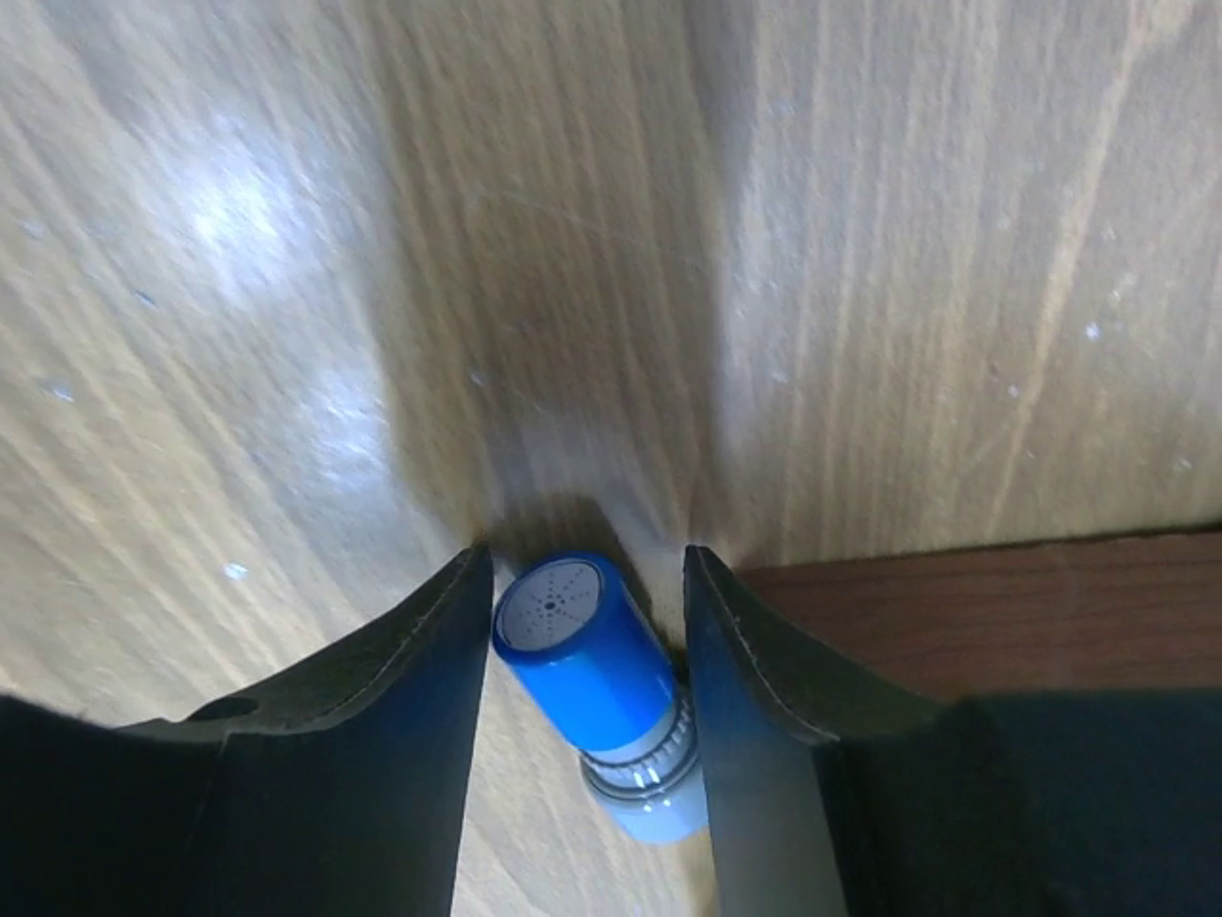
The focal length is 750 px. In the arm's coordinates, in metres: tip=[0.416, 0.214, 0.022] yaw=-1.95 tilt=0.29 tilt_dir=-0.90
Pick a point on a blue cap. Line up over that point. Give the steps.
Blue cap: pixel (569, 631)
Where the gripper would land: (585, 561)
Offset right in the image ≈ -0.004 m
Offset up in the image ≈ -0.003 m
Image right, in the arm's axes = (cos(yaw), sin(yaw)) = (cos(-1.95), sin(-1.95)) = (-0.370, -0.929)
Image up, in the arm's axes = (-sin(yaw), cos(yaw)) = (0.929, -0.370)
Move = offset right × image right + offset up × image up = -0.004 × (-0.370, -0.929) + (-0.003) × (0.929, -0.370) = (-0.001, 0.005) m
New position = tip + move = (0.416, 0.214) + (-0.001, 0.005) = (0.415, 0.219) m
Length of the move = √((-0.001)² + 0.005²) = 0.005 m
Lined up before moving (within 0.02 m)? 0.005 < 0.02, so yes
